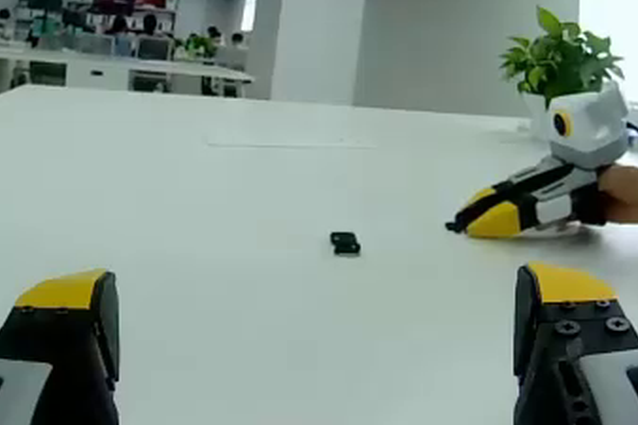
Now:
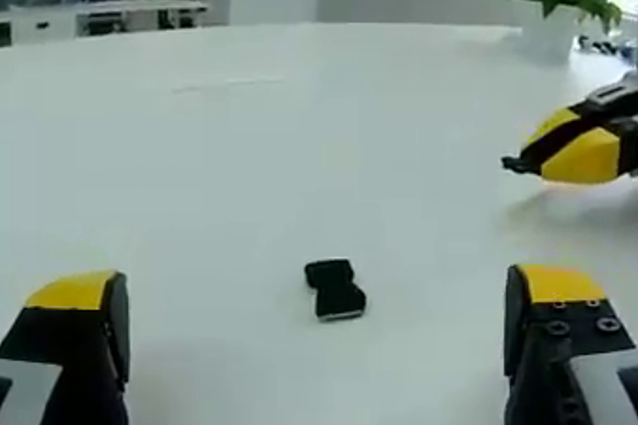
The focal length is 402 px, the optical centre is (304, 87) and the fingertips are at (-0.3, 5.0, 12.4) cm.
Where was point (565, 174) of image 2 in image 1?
[484, 232]
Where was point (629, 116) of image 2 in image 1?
[532, 191]
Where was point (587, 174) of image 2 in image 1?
[502, 230]
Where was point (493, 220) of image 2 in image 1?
[458, 259]
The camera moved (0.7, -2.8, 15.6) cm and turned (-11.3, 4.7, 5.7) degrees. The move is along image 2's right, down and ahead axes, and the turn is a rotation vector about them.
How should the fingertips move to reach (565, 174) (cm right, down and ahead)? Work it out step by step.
Same point in image 1: (484, 232)
Lens distortion: too large to triangulate
Depth ~ 17.7 cm
Right of the camera ~ 13.9 cm
Down from the camera ~ 4.6 cm
From the fingertips = (right, down, depth) - fingertips = (13.9, 4.6, 17.7) - (-0.3, 5.0, 12.4) = (14.2, -0.4, 5.3) cm
Between the fingers? no
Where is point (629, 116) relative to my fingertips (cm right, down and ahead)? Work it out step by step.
Same point in image 1: (532, 191)
Lens distortion: too large to triangulate
Depth ~ 18.6 cm
Right of the camera ~ 20.0 cm
Down from the camera ~ 1.8 cm
From the fingertips = (right, down, depth) - fingertips = (20.0, 1.8, 18.6) - (-0.3, 5.0, 12.4) = (20.3, -3.2, 6.2) cm
Between the fingers? no
